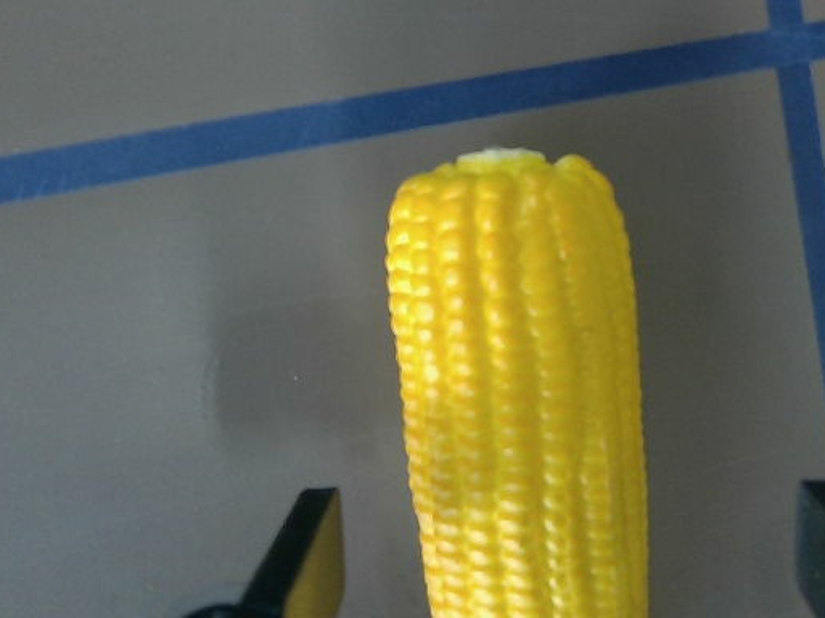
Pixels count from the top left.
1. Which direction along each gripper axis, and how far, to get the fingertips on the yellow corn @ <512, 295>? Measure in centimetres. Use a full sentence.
Along the gripper's own axes, the yellow corn @ <512, 295> is offset from the fingertips by 1.1 cm to the left, 4.9 cm up and 1.8 cm back.
